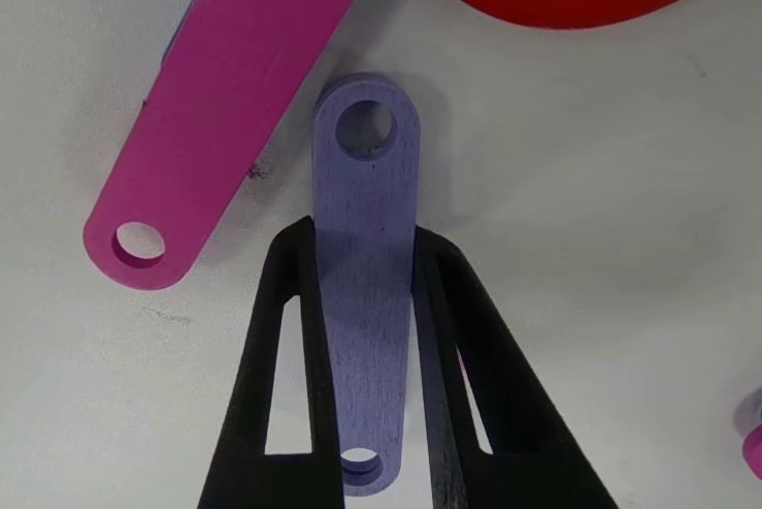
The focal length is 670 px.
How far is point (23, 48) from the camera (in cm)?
11.3
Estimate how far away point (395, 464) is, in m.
0.13
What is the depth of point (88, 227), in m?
0.12
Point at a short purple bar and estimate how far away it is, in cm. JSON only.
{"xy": [363, 162], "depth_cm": 11.2}
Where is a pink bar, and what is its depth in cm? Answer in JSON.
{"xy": [241, 80], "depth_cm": 10.2}
